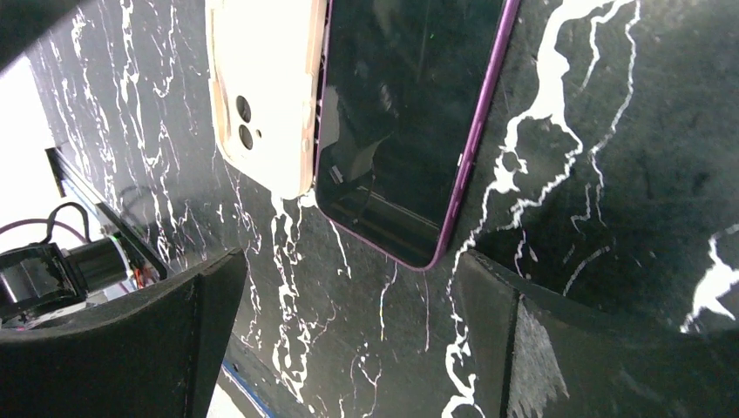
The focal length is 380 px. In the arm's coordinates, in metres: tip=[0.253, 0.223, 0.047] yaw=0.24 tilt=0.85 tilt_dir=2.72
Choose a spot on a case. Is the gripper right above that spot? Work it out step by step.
Case: at (261, 87)
Spot straight below the gripper: (390, 236)
Error right in the image ≈ -0.087 m
Error up in the image ≈ 0.058 m
Image right, in the arm's axes = (cos(yaw), sin(yaw)) = (cos(0.24), sin(0.24)) = (0.971, 0.238)
Image up, in the arm's axes = (-sin(yaw), cos(yaw)) = (-0.238, 0.971)
Move = error right × image right + error up × image up = -0.087 × (0.971, 0.238) + 0.058 × (-0.238, 0.971) = (-0.098, 0.036) m
New position = tip + move = (0.253, 0.223) + (-0.098, 0.036) = (0.155, 0.259) m
Length of the move = √((-0.098)² + 0.036²) = 0.104 m
Lined up (within 0.02 m)? 0.104 ≥ 0.02, so no
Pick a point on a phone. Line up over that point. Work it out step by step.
Phone: at (405, 113)
Spot straight below the gripper: (390, 236)
Error right in the image ≈ 0.004 m
Error up in the image ≈ 0.054 m
Image right, in the arm's axes = (cos(yaw), sin(yaw)) = (cos(0.24), sin(0.24)) = (0.971, 0.238)
Image up, in the arm's axes = (-sin(yaw), cos(yaw)) = (-0.238, 0.971)
Move = error right × image right + error up × image up = 0.004 × (0.971, 0.238) + 0.054 × (-0.238, 0.971) = (-0.009, 0.053) m
New position = tip + move = (0.253, 0.223) + (-0.009, 0.053) = (0.244, 0.276) m
Length of the move = √((-0.009)² + 0.053²) = 0.054 m
Lined up already (within 0.02 m)? 0.054 ≥ 0.02, so no
